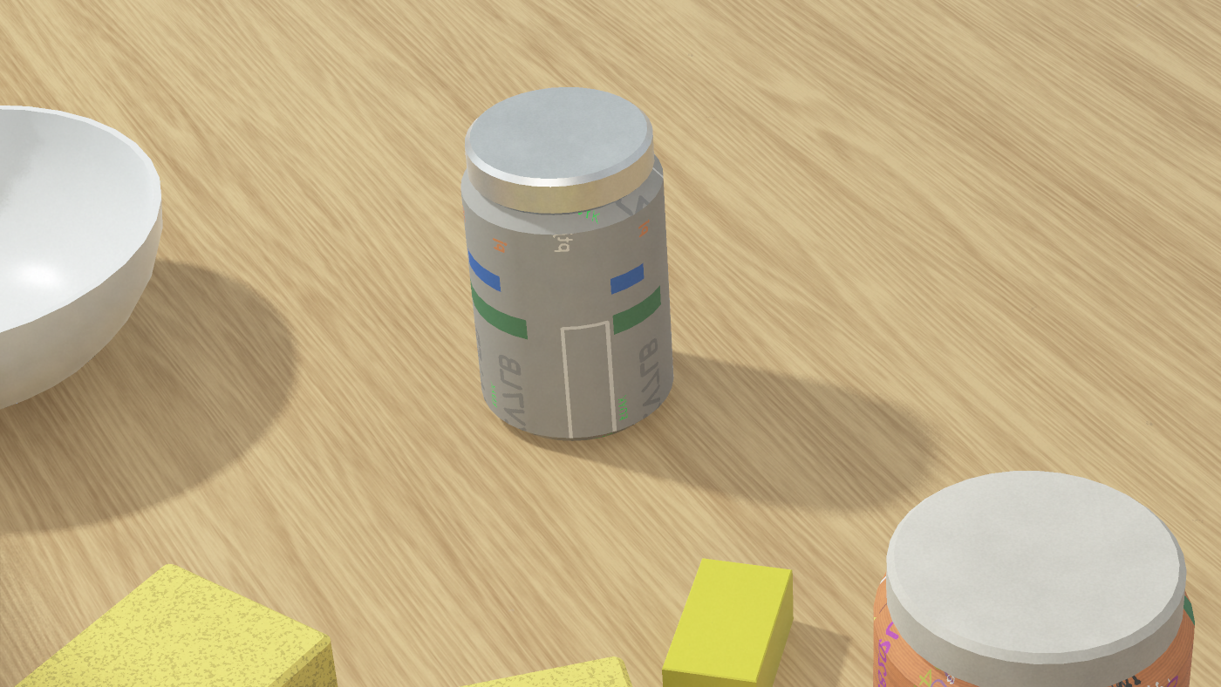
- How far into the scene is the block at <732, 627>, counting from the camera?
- 86.1 centimeters
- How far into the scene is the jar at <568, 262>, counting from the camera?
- 93.2 centimeters
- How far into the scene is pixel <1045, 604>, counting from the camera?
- 68.9 centimeters
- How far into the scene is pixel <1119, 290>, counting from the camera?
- 104.5 centimeters
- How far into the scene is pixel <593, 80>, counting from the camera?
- 120.5 centimeters
